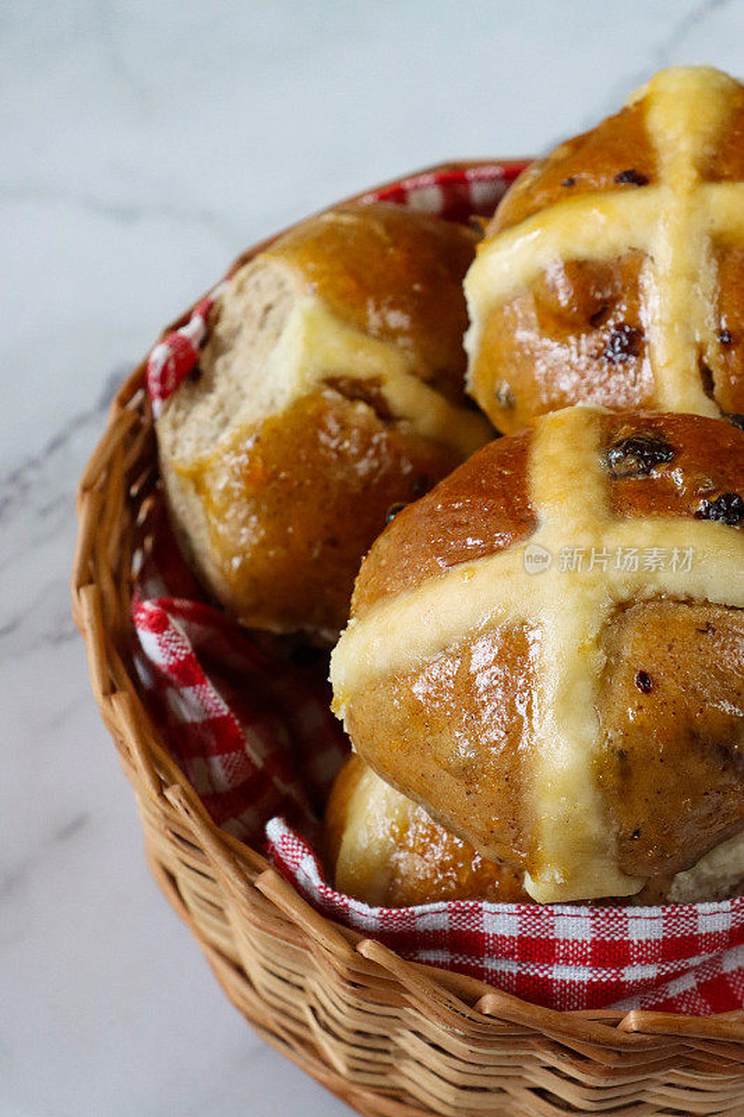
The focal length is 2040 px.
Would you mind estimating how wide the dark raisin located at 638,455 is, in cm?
Around 0.7 centimetres across.

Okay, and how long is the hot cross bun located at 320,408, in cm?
7.9 centimetres end to end.

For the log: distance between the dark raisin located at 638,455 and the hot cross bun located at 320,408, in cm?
7.2 centimetres

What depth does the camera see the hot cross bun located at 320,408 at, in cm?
It's roughly 36.7 centimetres from the lens.

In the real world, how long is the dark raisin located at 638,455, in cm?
Roughly 1.1 centimetres at its longest.

